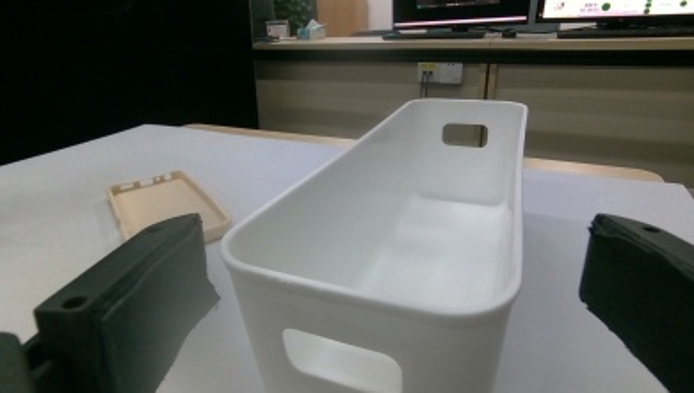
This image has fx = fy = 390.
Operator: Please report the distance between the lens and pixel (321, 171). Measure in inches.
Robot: 7.7 inches.
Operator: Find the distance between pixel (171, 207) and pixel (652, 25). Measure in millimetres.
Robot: 1756 millimetres.
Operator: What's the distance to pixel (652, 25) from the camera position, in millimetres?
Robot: 1387 millimetres.
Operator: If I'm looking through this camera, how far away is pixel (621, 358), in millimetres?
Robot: 203 millimetres.
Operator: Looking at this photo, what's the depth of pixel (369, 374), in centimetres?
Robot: 20.8 centimetres.
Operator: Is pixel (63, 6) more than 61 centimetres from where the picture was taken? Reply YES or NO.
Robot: YES.
